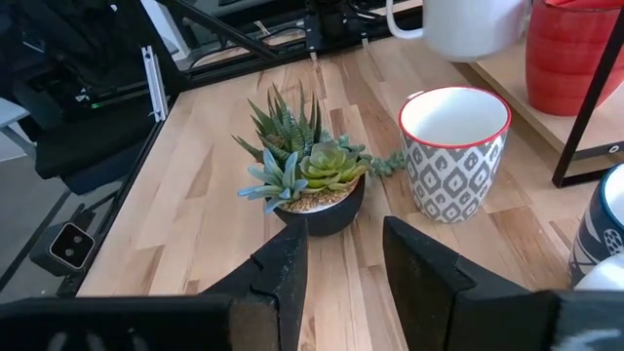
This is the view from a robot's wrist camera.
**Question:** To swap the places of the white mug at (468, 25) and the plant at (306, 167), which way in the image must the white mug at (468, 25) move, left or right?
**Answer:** left

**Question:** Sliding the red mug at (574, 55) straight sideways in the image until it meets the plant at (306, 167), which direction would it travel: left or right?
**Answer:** left

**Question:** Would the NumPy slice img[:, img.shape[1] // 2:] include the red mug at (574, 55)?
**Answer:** yes

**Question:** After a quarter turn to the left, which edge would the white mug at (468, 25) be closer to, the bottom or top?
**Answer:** top

